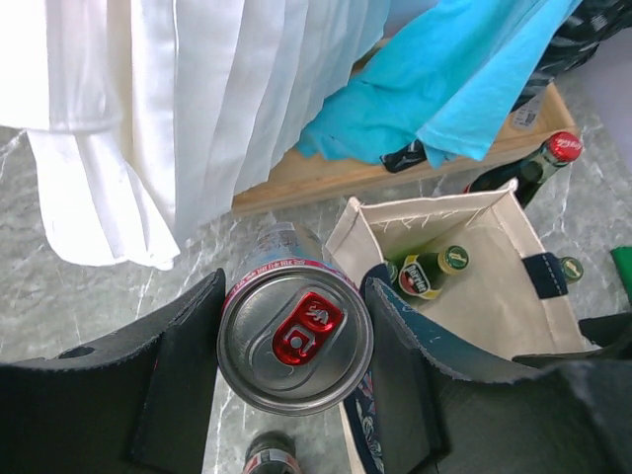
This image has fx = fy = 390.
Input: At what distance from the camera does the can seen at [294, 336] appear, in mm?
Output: About 124 millimeters.
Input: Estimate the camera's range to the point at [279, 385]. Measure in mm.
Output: About 125 millimeters.
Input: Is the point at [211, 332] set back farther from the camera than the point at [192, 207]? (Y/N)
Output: N.
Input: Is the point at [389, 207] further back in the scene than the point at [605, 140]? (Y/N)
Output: N.
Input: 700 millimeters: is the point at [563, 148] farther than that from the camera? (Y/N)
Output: N.
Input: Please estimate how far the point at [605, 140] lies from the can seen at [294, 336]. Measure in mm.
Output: About 808 millimeters.
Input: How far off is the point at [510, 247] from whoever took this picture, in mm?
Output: About 343 millimeters.
